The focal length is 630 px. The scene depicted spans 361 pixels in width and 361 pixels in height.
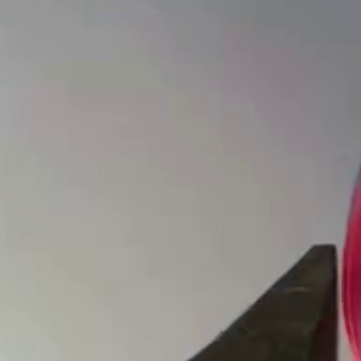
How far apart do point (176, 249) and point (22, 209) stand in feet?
0.133

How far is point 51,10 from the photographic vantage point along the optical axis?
14.5cm

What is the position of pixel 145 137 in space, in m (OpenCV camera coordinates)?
(-0.007, -0.010, 0.153)

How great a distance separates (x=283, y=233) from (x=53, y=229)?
0.197ft

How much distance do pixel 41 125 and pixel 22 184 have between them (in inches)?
0.70

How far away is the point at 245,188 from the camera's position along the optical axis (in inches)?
5.94

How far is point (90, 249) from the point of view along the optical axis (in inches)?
6.77

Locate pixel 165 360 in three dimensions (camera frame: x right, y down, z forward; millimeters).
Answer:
(-3, 50, 182)

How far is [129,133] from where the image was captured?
154mm

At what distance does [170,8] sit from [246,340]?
0.281ft

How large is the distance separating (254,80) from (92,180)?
4.9cm

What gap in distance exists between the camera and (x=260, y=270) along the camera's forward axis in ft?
0.525

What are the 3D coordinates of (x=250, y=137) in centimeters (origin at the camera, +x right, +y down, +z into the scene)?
(1.6, -1.0, 14.5)

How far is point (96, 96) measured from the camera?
5.97 inches

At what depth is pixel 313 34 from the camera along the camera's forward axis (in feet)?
0.424

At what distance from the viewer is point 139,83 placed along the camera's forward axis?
0.481 ft

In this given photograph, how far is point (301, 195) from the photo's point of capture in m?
0.147

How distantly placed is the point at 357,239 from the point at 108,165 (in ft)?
0.219
